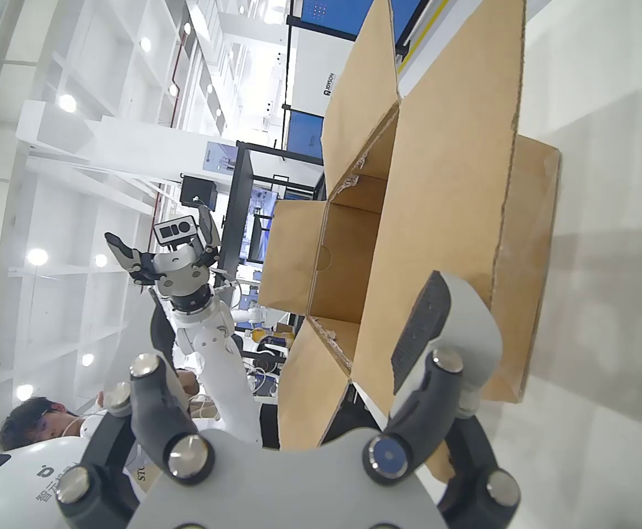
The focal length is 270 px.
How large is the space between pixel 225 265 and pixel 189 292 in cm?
59.3

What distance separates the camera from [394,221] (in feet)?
0.711

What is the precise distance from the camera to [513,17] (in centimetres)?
12.8

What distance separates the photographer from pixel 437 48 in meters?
1.928

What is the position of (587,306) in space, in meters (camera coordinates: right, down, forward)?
(0.209, 0.034, 0.212)

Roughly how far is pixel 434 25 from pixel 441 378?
2.857 meters

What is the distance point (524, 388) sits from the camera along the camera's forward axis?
0.834ft

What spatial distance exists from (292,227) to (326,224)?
0.074m

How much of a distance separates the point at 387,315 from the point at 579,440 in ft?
0.564

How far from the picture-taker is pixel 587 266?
0.706 ft

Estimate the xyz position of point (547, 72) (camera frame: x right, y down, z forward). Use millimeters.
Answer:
(237, -199, 268)

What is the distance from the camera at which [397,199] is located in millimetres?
215

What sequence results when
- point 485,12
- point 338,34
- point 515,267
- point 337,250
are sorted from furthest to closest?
point 338,34, point 337,250, point 515,267, point 485,12

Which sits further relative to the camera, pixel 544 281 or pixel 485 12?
pixel 544 281

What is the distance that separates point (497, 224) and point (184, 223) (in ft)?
1.398

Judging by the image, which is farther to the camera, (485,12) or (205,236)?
(205,236)

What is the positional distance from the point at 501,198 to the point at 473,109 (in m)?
0.060

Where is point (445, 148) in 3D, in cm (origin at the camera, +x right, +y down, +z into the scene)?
(7.8, -7.3, 17.1)

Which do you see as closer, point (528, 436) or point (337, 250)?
point (528, 436)

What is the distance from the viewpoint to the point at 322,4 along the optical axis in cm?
219.8

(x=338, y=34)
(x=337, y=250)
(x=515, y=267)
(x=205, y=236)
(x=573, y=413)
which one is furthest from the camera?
(x=338, y=34)

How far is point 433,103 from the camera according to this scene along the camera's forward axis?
7.35 inches

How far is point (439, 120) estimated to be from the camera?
7.03 inches
